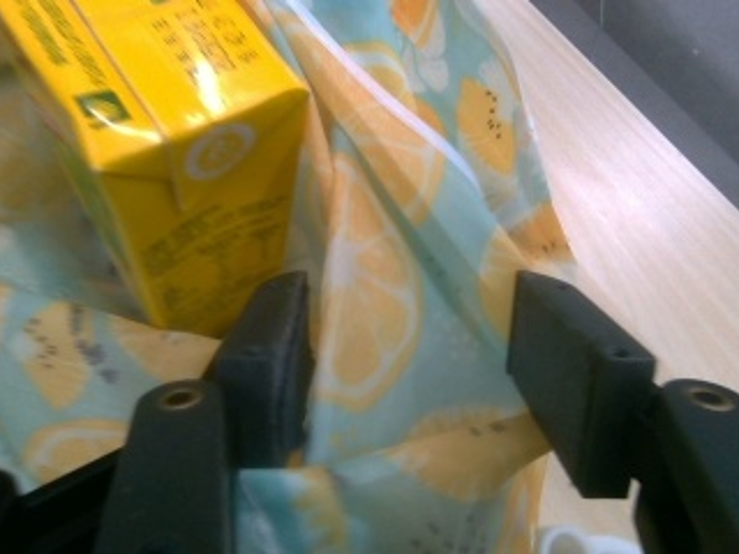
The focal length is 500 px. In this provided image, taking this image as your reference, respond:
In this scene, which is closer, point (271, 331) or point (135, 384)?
point (271, 331)

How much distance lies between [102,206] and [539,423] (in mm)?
87

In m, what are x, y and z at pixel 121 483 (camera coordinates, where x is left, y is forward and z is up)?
(0.025, 0.050, -0.021)

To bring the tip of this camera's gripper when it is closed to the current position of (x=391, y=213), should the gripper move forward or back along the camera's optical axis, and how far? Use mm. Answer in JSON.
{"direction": "back", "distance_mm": 19}

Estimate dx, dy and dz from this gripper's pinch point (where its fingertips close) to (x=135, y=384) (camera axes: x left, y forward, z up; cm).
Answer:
(6.8, 1.6, -2.1)

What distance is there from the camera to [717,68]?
157.4 cm

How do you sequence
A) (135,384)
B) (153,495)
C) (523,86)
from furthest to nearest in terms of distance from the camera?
(523,86) → (135,384) → (153,495)

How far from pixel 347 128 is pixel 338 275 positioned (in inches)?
1.06

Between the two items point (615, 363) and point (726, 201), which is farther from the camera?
point (726, 201)

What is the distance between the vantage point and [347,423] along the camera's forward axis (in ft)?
0.282

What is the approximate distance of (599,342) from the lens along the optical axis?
73 millimetres

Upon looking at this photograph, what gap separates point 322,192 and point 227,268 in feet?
0.145

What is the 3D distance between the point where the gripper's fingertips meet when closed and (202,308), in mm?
56

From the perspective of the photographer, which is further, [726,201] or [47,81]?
[726,201]

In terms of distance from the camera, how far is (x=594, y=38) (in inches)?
58.72

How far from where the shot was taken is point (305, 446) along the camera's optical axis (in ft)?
0.269

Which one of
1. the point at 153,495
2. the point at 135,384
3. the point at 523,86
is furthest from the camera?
the point at 523,86

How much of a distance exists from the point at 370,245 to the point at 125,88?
0.049m

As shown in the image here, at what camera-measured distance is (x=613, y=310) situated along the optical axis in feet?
0.750

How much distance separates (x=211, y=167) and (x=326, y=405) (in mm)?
48

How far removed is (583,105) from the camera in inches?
11.27

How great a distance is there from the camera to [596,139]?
27.6cm

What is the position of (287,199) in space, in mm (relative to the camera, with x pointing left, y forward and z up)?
(16, 100, 15)

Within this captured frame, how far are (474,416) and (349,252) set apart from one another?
0.039 meters

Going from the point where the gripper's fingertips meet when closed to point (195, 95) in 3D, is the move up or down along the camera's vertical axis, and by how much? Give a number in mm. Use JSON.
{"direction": "up", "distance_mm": 38}

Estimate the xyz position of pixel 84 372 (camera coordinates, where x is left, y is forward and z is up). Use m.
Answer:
(0.073, 0.128, -0.025)

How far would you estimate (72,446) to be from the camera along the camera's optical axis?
0.434 feet
